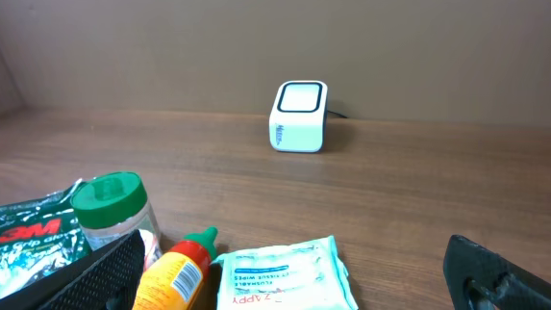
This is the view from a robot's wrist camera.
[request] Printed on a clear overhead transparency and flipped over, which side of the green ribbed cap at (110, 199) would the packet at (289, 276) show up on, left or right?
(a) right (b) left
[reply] b
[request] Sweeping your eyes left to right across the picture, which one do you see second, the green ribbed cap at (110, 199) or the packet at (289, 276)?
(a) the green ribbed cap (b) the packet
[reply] b
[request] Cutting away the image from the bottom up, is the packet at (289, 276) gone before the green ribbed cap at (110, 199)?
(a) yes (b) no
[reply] a
